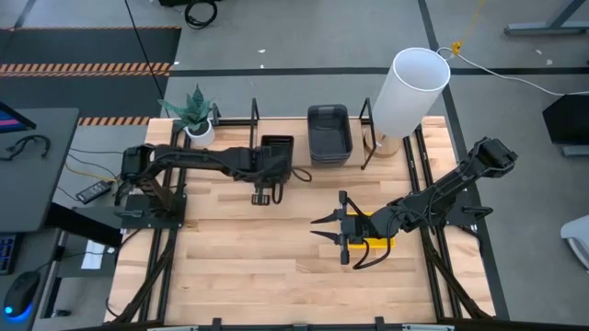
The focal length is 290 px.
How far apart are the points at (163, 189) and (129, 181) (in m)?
0.211
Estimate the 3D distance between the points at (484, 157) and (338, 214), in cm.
37.7
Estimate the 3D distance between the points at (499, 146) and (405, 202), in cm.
25.0
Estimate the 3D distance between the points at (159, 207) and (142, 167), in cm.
24.4
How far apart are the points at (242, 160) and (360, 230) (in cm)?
33.0
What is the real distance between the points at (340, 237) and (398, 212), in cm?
16.6
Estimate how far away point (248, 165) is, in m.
0.728
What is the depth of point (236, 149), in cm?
73.5
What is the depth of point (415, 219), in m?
0.699
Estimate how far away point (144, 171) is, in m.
0.662
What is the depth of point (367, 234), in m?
0.707
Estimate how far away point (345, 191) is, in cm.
74.0
